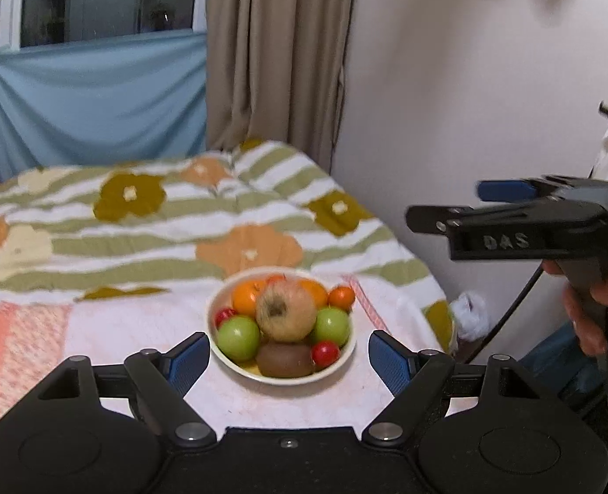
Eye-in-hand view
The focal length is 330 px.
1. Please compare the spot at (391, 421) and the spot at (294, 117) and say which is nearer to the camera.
The spot at (391, 421)
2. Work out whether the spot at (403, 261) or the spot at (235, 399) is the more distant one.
The spot at (403, 261)
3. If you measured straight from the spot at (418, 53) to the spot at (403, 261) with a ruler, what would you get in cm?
~76.0 cm
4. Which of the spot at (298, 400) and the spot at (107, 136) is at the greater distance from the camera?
The spot at (107, 136)
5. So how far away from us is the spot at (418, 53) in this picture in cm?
~97.5 cm
